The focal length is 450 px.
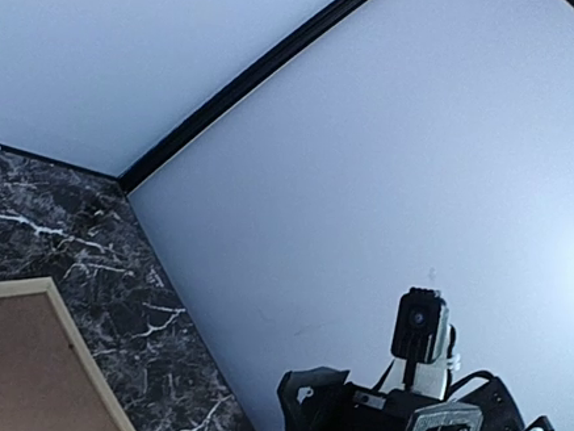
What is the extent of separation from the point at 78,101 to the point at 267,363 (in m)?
0.56

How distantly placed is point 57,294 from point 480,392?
1.527ft

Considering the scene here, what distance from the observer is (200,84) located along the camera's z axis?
0.82 meters

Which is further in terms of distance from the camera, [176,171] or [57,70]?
[176,171]

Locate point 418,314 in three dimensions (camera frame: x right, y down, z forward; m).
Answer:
(0.099, 0.072, 0.321)

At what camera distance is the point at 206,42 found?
73.0 cm

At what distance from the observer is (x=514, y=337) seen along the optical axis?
26.71 inches

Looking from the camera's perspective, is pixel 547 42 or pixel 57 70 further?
pixel 547 42

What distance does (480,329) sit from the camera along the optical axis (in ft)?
2.29

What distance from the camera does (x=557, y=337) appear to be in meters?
0.65

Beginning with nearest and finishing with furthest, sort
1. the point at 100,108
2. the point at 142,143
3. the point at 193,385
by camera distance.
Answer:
the point at 193,385 < the point at 100,108 < the point at 142,143

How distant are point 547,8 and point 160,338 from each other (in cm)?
92.1

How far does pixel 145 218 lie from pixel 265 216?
27.3 cm

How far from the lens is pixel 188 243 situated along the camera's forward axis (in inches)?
34.74

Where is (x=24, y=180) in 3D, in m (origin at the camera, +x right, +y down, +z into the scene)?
(-0.390, -0.053, 0.590)

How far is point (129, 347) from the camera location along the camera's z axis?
0.58 m

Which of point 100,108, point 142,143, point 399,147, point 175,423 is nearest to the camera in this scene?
point 175,423

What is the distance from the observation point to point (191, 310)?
858 mm

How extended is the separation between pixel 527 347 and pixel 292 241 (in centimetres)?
46.2

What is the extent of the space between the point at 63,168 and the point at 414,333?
0.64 metres

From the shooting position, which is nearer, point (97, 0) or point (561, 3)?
point (97, 0)

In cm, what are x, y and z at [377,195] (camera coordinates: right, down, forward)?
(16.0, -3.6, 78.5)

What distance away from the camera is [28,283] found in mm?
451
